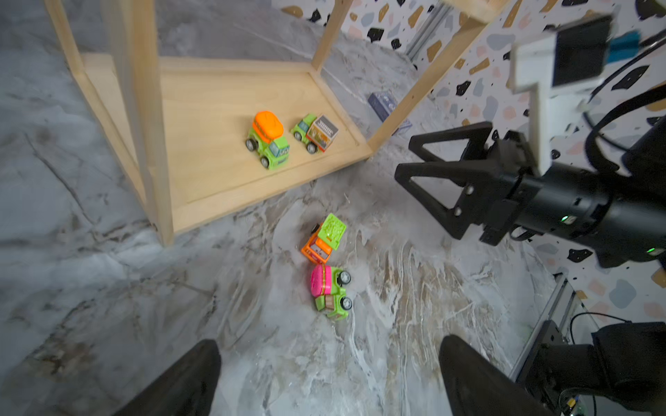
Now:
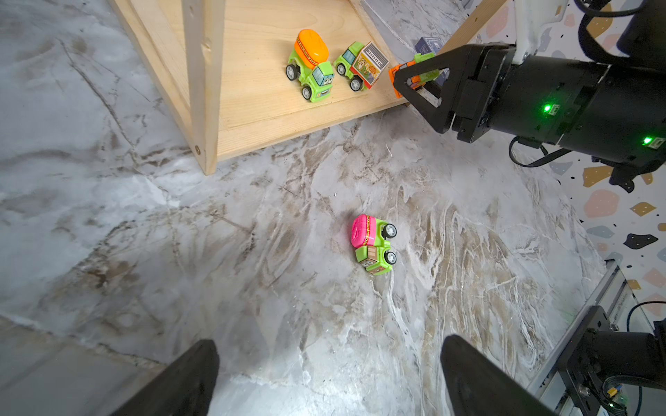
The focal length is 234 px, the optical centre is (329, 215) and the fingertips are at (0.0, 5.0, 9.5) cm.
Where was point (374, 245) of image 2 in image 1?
[331, 294]
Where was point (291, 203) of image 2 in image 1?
[252, 261]
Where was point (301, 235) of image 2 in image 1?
[263, 291]
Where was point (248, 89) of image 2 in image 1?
[207, 165]
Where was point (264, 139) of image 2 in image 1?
[223, 210]
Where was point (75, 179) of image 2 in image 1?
[33, 265]
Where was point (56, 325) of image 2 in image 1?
out of view
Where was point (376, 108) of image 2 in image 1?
[333, 169]
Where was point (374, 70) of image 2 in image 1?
[325, 138]
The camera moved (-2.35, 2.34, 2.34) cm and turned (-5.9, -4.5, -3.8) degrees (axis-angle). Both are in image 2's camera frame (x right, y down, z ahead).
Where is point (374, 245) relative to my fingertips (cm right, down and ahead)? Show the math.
Match in image 1: (331, 294)
Lens distortion: small
Corrected for the turn = (331, 294) rotated by (5.9, 4.5, 3.8) degrees = (345, 269)
Disparity in x = 345 - 374 = -29 px
Pixels from centre = 345 - 329 = 16 px
Depth = (focal length * move right - pixels from centre * move ahead) / disparity = (234 * (-2.35) - 16 * 2.34) / (-29) = (-549.9 - 37.44) / (-29) = -587.34 / (-29) = 20.3 cm
Right of the camera: about 4.0 cm
Down from the camera: about 2.4 cm
From the fingertips = (right, down, depth) - fingertips = (4.0, 2.4, 20.3) - (0.0, 5.0, 9.5) = (4.0, -2.6, 10.8) cm
Between the fingers? no
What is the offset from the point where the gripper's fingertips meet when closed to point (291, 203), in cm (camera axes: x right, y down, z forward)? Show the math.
Match in image 1: (252, 261)
Lens distortion: small, but non-square pixels can throw off triangulation
Depth by eye: about 21.4 cm
Right of the camera = (x - centre x) * depth / focal length = (291 - 329) * 21.4 / 234 = -3.5 cm
Down from the camera = (y - centre y) * depth / focal length = (203 - 215) * 21.4 / 234 = -1.1 cm
From the fingertips = (right, down, depth) - fingertips = (-3.5, -1.1, 21.4) - (0.0, 5.0, 9.5) = (-3.5, -6.1, 11.9) cm
Between the fingers? no
